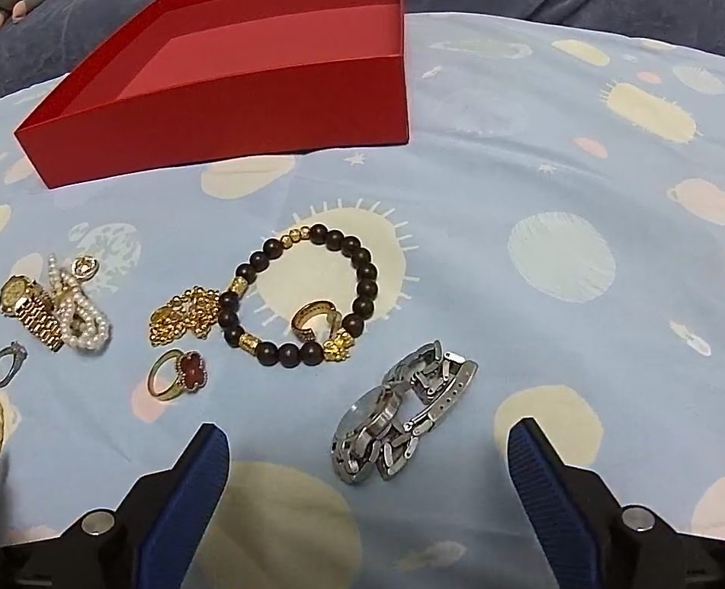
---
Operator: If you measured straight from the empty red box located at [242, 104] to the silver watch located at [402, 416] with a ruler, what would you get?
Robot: 16.6cm.
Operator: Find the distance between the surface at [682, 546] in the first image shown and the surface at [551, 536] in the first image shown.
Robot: 3.0cm.
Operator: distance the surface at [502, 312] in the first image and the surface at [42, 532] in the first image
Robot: 19.0cm.
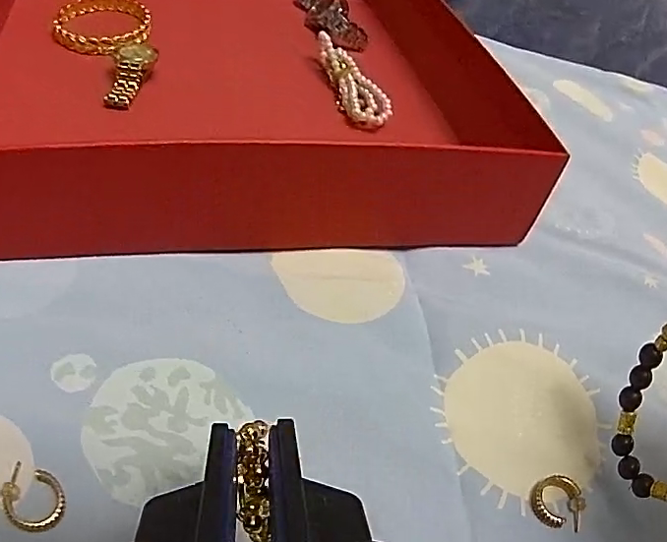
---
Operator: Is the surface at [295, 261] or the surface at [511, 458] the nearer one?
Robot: The surface at [511, 458].
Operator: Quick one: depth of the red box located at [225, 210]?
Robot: 20.0cm.
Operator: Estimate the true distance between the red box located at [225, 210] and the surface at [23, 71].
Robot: 15.7cm.
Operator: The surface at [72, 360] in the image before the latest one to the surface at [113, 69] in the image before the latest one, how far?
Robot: 27.0cm.
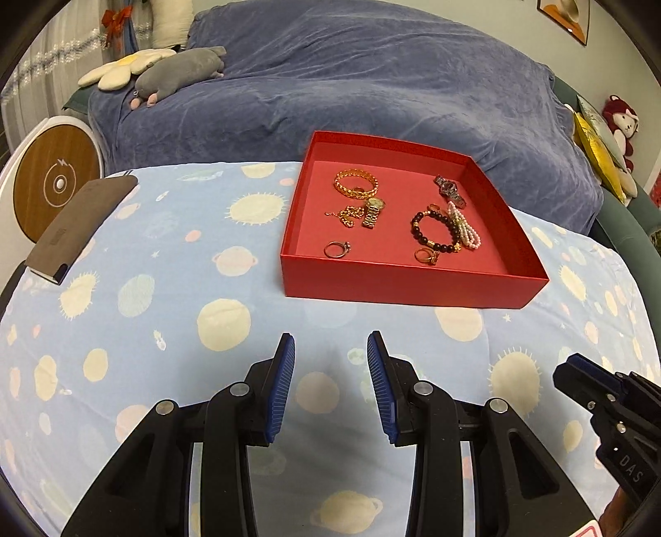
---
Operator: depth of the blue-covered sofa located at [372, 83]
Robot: 75.3cm.
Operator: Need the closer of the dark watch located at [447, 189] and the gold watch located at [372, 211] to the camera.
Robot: The gold watch.
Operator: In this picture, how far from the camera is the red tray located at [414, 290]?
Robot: 19.1cm.
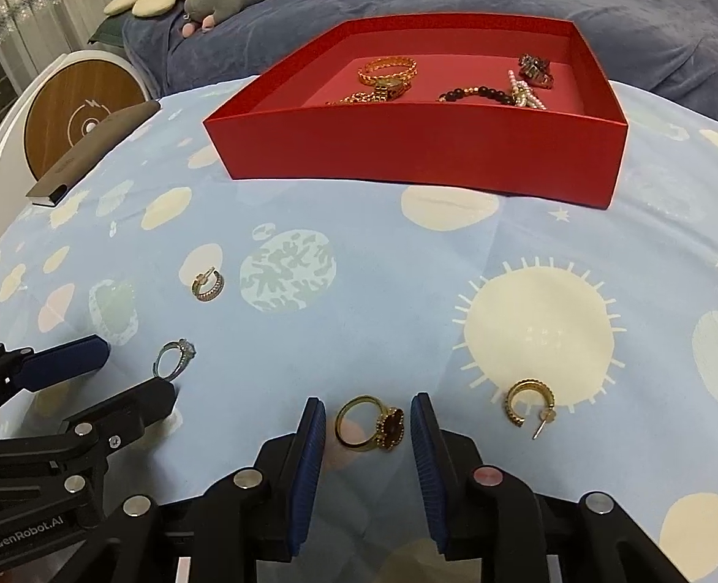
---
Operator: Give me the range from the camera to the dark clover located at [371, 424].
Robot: 12.5cm.
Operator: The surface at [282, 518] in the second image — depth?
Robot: 8.7cm.
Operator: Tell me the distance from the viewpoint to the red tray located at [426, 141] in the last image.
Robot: 17.4cm.
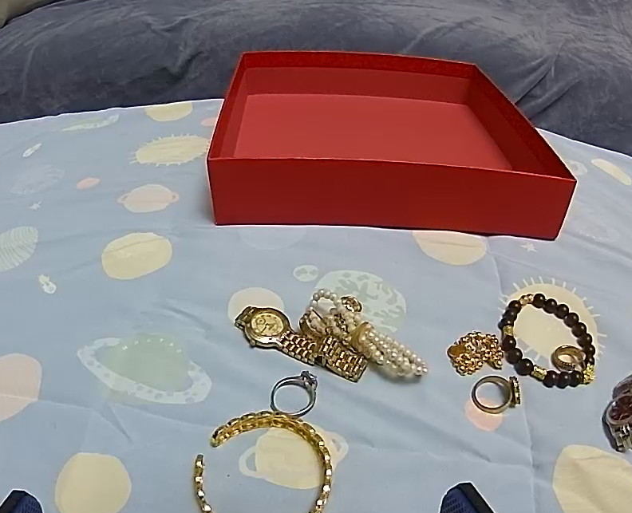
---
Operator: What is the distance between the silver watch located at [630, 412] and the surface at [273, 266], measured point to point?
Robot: 21.6cm.
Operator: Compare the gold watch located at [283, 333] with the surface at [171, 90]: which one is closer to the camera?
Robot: The gold watch located at [283, 333].
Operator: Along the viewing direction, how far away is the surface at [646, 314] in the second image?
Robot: 25.2cm.
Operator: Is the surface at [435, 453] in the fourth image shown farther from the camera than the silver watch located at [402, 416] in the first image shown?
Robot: Nope.
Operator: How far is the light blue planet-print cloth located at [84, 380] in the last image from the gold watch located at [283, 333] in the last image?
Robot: 10.3cm.
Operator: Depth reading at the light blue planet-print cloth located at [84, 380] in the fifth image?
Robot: 21.7cm.
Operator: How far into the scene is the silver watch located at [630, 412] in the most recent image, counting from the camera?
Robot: 21.0cm.
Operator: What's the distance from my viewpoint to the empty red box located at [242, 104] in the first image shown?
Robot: 21.3cm.
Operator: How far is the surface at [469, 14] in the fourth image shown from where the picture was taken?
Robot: 28.4cm.
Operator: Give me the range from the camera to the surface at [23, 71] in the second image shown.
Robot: 26.6cm.
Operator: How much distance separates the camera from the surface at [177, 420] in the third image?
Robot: 6.0cm.
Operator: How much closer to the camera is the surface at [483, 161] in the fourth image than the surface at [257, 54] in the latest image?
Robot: 30.0cm.
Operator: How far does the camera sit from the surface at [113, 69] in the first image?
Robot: 31.6cm.
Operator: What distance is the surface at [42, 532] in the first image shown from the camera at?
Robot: 12.5cm.
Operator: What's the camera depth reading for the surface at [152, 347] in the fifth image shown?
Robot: 23.6cm.
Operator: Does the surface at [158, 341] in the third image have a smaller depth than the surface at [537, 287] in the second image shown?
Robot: Yep.
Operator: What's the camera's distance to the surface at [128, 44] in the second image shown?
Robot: 27.4cm.
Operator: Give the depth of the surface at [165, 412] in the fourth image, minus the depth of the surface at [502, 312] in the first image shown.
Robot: -2.6cm.
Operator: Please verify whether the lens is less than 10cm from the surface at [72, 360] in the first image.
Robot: Nope.
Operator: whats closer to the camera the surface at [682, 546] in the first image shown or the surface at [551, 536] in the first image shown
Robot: The surface at [682, 546] in the first image shown.
